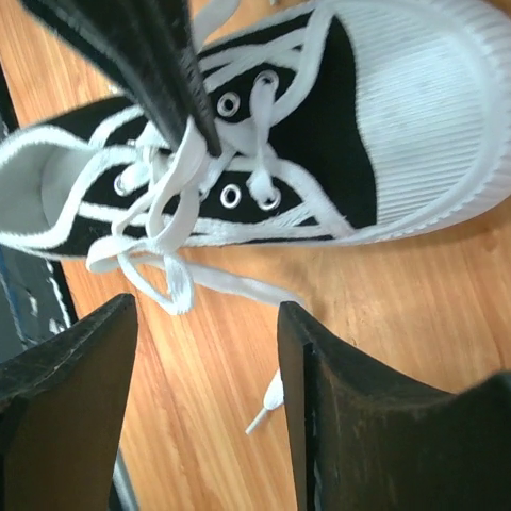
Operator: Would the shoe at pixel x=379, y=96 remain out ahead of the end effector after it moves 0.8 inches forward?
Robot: yes
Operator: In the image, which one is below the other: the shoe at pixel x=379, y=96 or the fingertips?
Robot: the fingertips
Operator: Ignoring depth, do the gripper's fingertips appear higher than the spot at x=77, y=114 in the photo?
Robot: no
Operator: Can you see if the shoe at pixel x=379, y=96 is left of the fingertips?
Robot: no
